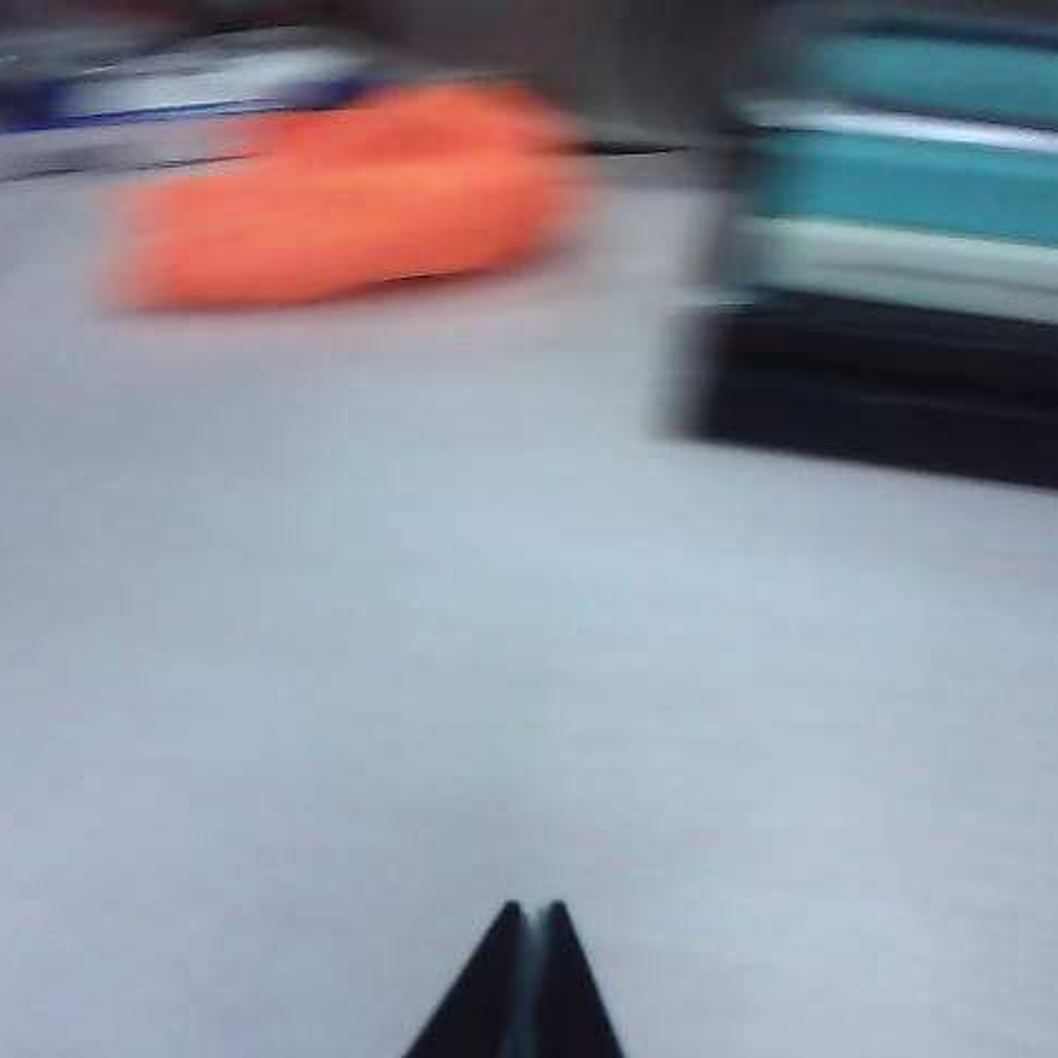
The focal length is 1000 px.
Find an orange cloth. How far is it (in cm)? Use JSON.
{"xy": [439, 177], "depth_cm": 45.0}
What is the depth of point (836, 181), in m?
0.354
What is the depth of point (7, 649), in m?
0.286
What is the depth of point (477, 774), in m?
0.263
